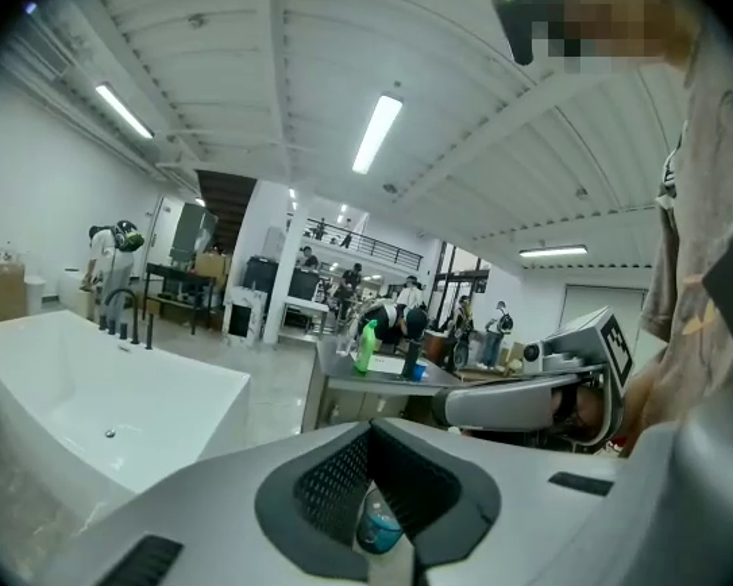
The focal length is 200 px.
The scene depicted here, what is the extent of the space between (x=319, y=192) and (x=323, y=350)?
312.3cm

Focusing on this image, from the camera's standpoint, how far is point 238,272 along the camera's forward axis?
3.328 m

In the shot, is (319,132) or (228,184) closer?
(319,132)

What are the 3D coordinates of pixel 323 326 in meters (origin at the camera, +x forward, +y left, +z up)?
(3.391, 0.736, -0.555)

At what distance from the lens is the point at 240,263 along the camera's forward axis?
11.056 feet

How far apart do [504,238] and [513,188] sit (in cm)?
139.6

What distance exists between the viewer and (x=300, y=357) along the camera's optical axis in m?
2.886

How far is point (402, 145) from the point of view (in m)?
2.073

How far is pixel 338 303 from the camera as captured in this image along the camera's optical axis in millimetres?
4034

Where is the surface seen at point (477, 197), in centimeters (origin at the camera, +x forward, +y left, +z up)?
(258.1, -154.9, 138.3)

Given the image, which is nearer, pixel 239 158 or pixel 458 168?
pixel 458 168

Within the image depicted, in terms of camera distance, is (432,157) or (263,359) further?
(263,359)

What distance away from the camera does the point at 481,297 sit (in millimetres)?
4972

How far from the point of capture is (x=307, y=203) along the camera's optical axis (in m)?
3.291

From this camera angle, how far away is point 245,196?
377.4 centimetres

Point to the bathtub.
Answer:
[88,403]

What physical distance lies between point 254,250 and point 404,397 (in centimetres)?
395.5

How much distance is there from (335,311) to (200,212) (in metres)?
3.174
